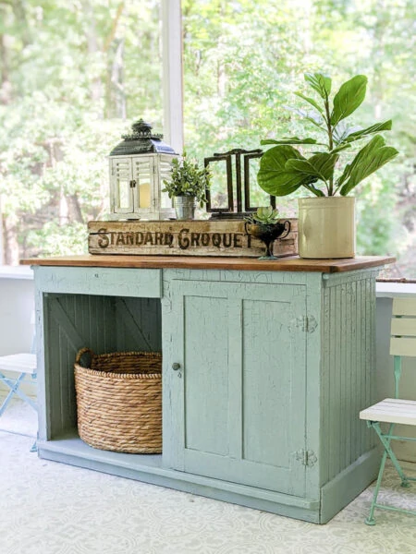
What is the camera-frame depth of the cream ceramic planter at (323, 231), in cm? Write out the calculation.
Opposite edges: (326, 196), (326, 259)
True span parallel to the image plane ≈ 26.8 cm
Apparent span = 259 − 196 = 63 px
Focal length ≈ 700 px
Depth = focal length × true span / apparent span = 700 × 26.8 / 63 = 297.8 cm
